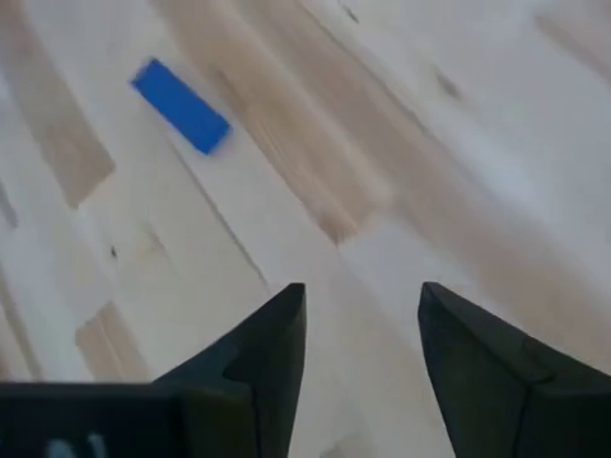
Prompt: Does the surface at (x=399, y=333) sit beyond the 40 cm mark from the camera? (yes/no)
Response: No

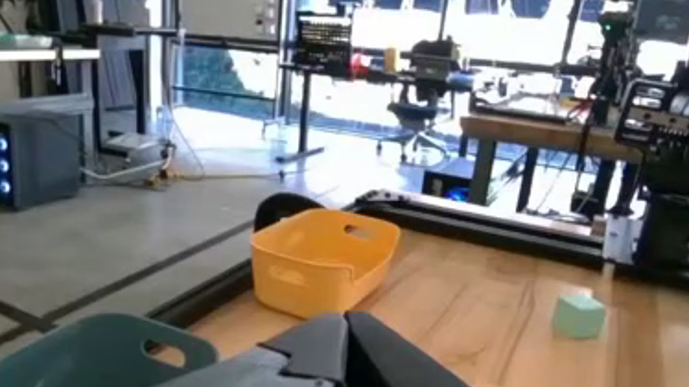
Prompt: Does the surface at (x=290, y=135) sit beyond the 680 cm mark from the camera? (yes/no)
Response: No

